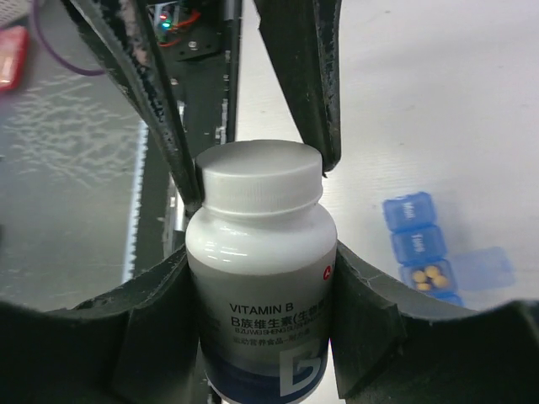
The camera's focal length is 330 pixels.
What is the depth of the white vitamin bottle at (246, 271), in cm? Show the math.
Actual size ≈ 4.5 cm
Opposite edges: (190, 271), (333, 271)
Size in the image = 333 - 190 = 143 px
Distance from the camera = focal length × actual size / size in the image = 330 × 4.5 / 143 = 10.4 cm
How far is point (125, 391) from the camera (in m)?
0.068
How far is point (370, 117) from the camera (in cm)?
33.0
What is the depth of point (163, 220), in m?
0.387
